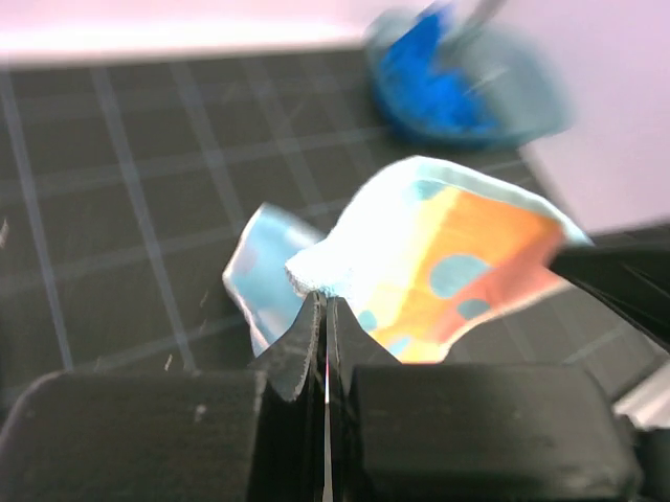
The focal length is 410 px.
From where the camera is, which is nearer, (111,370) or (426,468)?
(426,468)

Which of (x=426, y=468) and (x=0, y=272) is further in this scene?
(x=0, y=272)

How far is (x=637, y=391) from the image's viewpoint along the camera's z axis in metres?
0.617

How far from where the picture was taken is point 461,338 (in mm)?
560

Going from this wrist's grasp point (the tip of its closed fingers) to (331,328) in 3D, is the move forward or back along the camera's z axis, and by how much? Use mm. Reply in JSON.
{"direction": "back", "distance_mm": 42}

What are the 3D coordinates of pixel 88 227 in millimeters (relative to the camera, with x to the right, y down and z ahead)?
(-283, -30, 467)

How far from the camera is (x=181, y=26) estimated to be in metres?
0.585

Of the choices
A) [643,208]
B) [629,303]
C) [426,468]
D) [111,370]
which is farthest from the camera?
[643,208]

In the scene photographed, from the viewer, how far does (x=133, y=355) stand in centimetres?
42.4

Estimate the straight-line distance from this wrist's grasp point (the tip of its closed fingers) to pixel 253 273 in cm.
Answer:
35.3

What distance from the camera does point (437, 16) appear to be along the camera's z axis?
0.674 metres

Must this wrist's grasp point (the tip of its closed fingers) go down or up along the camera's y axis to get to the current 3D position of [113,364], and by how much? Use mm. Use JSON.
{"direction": "down", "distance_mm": 95}

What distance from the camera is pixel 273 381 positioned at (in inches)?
2.87

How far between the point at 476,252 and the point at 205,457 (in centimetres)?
24.0

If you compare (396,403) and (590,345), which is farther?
(590,345)

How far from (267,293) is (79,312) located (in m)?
0.197

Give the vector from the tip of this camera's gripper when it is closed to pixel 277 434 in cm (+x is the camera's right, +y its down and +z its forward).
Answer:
(-0.3, 0.2, -10.3)

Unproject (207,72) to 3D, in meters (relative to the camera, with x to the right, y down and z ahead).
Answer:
(-0.196, -0.276, 0.623)

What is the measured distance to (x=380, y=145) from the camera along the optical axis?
669mm

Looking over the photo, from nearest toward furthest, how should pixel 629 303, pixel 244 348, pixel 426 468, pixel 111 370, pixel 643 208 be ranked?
1. pixel 426 468
2. pixel 629 303
3. pixel 111 370
4. pixel 244 348
5. pixel 643 208

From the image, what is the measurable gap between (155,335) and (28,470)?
0.451 m

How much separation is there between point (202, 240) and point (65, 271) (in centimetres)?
14.8

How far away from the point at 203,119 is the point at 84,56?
18.0cm

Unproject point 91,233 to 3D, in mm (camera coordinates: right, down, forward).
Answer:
(-279, -22, 465)

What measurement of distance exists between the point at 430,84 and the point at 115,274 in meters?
0.574

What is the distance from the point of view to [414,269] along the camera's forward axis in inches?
9.98

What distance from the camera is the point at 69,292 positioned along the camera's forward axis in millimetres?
431
